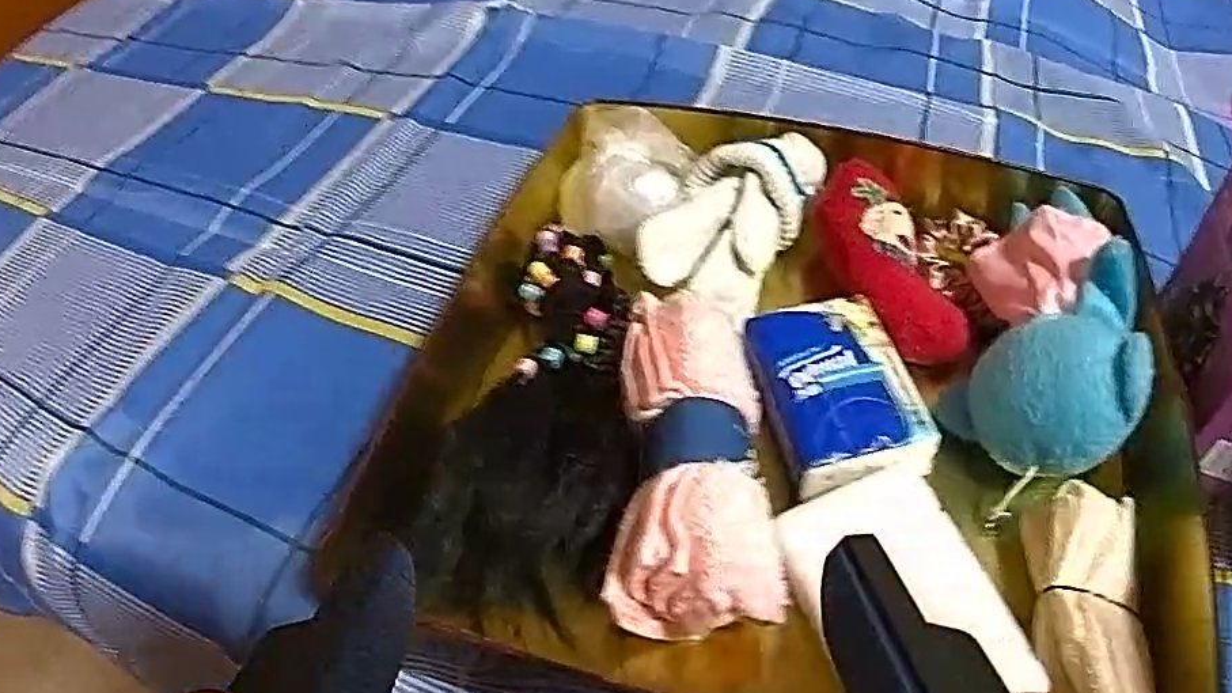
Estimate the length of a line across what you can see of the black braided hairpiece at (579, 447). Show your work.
Actual size ≈ 6.1 cm
Edge pixels: (477, 405), (635, 470)
Size in pixels = √((635 - 477)² + (470 - 405)²) = 171 px
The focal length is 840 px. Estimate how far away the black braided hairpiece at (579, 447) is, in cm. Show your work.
Distance from the camera = focal length × actual size / size in pixels = 840 × 6.1 / 171 = 30.0 cm
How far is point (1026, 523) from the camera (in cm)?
27.0
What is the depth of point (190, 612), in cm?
27.2
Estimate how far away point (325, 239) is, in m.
0.410
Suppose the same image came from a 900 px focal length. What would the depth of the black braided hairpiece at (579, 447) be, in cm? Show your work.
Distance from the camera = focal length × actual size / size in pixels = 900 × 6.1 / 171 = 32.1 cm
